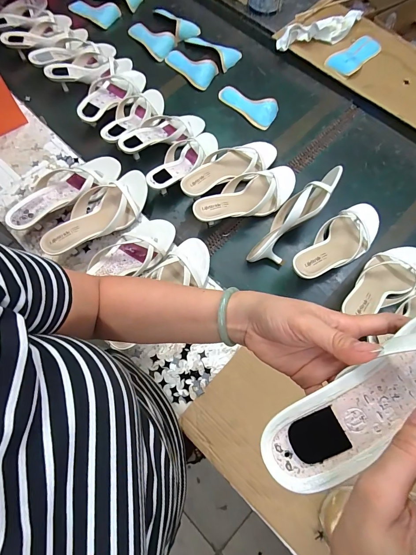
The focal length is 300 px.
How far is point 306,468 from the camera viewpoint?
0.709 feet

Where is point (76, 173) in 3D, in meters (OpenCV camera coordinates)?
(-0.286, -0.226, 0.650)

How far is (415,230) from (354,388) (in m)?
0.61

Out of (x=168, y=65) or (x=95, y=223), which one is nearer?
(x=95, y=223)

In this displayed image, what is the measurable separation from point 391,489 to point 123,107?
871 millimetres

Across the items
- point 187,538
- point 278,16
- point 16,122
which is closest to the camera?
point 16,122

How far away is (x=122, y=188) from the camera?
63.0 cm

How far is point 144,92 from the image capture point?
78.9cm

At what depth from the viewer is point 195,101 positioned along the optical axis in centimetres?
80.0

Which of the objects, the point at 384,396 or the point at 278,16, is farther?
the point at 278,16

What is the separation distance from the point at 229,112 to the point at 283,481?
2.711 ft

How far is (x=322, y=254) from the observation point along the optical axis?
591 mm

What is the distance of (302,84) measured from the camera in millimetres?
828

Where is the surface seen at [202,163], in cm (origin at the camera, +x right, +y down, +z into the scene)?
(-1.2, -25.6, 67.3)

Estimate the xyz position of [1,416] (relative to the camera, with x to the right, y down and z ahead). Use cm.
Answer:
(-11.6, 7.8, 16.8)

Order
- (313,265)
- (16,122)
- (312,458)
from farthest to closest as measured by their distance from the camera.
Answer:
(16,122) > (313,265) > (312,458)

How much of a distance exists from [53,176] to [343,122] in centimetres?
73.0

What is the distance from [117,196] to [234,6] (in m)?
0.83

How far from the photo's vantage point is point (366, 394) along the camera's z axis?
0.22 m

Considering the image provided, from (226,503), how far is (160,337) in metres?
1.11

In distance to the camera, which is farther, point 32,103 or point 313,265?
point 32,103

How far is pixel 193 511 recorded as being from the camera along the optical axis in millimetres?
1131

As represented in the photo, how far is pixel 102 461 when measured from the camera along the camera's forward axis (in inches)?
8.45
